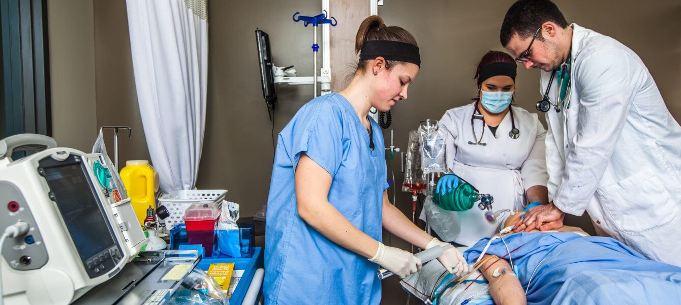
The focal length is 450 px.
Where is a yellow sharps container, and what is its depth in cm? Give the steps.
Location: (140, 186)
Edge pixels: (136, 160), (143, 224)
Apparent span = sqrt((143 - 136)**2 + (224 - 160)**2) = 64 px
True span ~ 23.5 cm
Depth = focal length * true span / apparent span = 450 * 23.5 / 64 = 165.2 cm
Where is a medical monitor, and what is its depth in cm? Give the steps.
Location: (82, 213)
Edge pixels: (50, 157), (107, 270)
Apparent span = sqrt((107 - 50)**2 + (270 - 157)**2) = 127 px
True span ~ 25.0 cm
Depth = focal length * true span / apparent span = 450 * 25.0 / 127 = 88.6 cm
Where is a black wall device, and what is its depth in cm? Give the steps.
Location: (266, 68)
Edge pixels: (260, 30), (272, 109)
Apparent span = sqrt((272 - 260)**2 + (109 - 30)**2) = 80 px
True span ~ 40.1 cm
Depth = focal length * true span / apparent span = 450 * 40.1 / 80 = 225.6 cm
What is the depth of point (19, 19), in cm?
169.1
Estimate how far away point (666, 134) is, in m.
1.443
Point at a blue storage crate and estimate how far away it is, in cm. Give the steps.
Location: (218, 236)
Edge pixels: (169, 238), (253, 242)
Apparent span = sqrt((253 - 169)**2 + (242 - 238)**2) = 84 px
True span ~ 27.7 cm
Depth = focal length * true span / apparent span = 450 * 27.7 / 84 = 148.4 cm
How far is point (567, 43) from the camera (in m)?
1.549
